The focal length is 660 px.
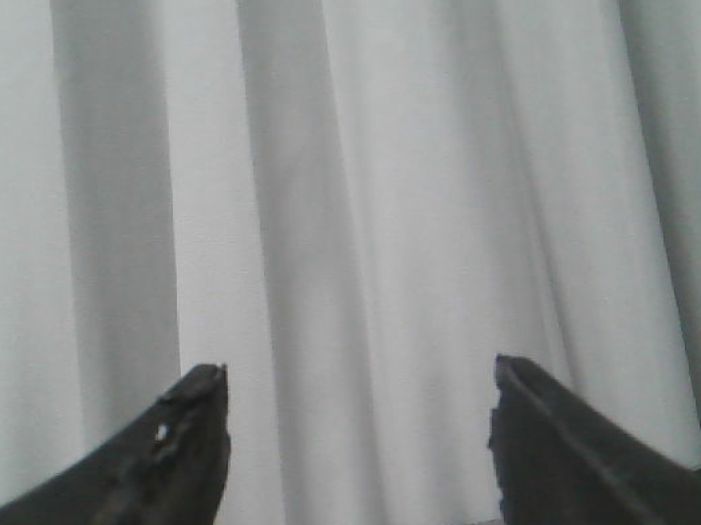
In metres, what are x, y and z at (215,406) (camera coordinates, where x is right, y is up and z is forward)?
(-0.021, -0.023, 0.104)

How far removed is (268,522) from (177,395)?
579mm

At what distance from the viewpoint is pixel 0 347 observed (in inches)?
23.98

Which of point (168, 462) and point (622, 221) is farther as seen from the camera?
point (622, 221)

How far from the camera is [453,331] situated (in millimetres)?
625

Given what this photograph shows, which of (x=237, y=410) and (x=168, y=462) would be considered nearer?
(x=168, y=462)

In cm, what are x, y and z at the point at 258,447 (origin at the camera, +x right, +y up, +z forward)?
(-8.7, -17.4, 62.7)

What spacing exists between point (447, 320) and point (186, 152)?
291mm

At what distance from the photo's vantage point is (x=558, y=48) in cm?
62.5

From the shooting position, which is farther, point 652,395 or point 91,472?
point 652,395

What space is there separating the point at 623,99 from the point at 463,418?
33.2 centimetres

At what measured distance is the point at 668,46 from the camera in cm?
64.4

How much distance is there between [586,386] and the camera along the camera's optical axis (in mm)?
644

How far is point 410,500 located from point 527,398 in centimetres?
57.8

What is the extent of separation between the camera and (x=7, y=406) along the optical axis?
61.1 cm

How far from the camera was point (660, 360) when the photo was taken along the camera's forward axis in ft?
2.056

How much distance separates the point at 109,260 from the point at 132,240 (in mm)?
28

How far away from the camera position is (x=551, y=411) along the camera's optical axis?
3.65 inches

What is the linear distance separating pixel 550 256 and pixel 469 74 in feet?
0.625

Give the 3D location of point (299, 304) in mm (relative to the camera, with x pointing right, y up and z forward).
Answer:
(-49, -41, 637)

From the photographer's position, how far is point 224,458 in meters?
0.111
